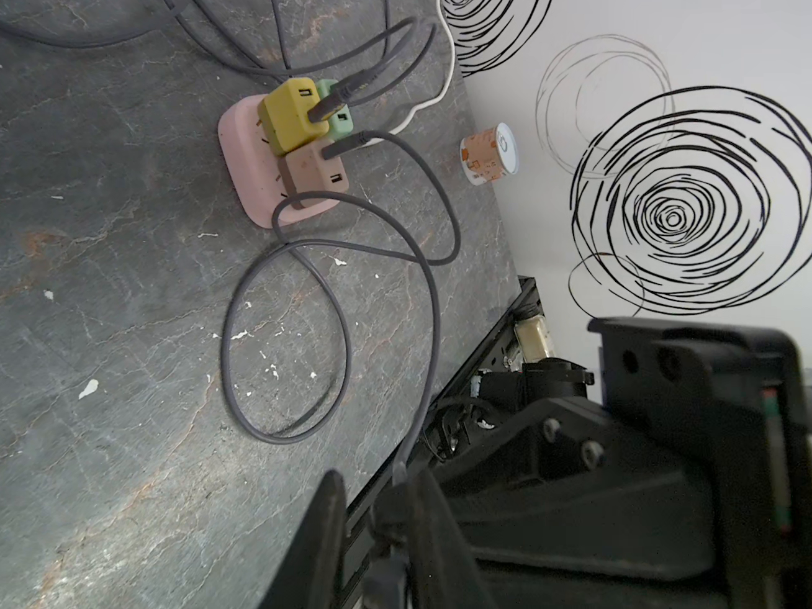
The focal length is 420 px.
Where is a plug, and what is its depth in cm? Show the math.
Location: (290, 130)
Edge pixels: (278, 87), (306, 143)
Apparent size = √((306 − 278)² + (143 − 87)²) = 63 px
Actual size ≈ 4.3 cm
Depth = focal length × actual size / apparent size = 420 × 4.3 / 63 = 28.7 cm
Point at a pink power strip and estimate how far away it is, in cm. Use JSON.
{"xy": [253, 166], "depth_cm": 31.5}
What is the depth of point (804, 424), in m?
0.099
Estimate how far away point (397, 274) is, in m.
0.476
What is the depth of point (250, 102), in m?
0.322
